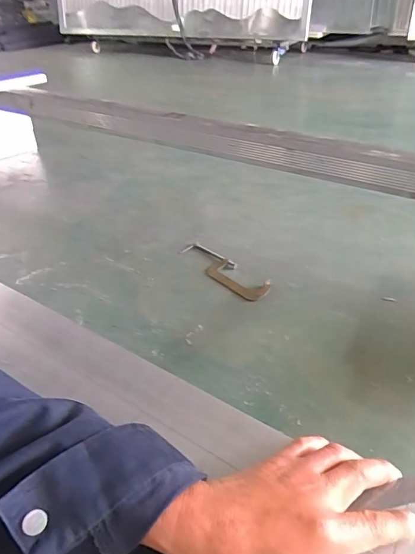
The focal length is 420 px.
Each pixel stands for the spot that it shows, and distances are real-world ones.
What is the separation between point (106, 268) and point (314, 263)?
737 millimetres

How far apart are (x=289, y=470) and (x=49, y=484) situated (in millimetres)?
162

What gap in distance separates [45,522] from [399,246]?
1476 mm

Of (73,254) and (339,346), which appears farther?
(73,254)

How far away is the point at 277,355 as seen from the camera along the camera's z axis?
113.6 centimetres

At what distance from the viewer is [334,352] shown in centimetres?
110.7

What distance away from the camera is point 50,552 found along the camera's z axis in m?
0.263

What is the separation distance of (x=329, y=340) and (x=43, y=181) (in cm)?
177.3

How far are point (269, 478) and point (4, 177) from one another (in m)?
2.373

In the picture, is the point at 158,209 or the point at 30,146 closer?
the point at 158,209

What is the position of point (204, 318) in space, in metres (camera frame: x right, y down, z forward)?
(-0.008, 0.124, 1.269)

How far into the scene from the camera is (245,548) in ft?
0.832

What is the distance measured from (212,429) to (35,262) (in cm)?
141.5

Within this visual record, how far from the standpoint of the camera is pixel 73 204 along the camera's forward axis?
2024mm

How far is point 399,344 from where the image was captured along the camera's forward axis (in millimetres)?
1132

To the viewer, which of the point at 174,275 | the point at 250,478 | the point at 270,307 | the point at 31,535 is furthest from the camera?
the point at 174,275

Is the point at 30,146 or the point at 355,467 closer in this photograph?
the point at 355,467

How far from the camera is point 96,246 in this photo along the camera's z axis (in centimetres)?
165.0

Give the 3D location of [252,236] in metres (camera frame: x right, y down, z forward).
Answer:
(0.177, -0.161, 1.639)

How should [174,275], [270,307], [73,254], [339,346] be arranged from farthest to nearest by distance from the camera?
1. [73,254]
2. [174,275]
3. [270,307]
4. [339,346]

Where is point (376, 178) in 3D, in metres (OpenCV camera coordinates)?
(0.478, -0.280, 1.160)

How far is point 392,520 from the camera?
0.951 feet

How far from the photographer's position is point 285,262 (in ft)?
4.931
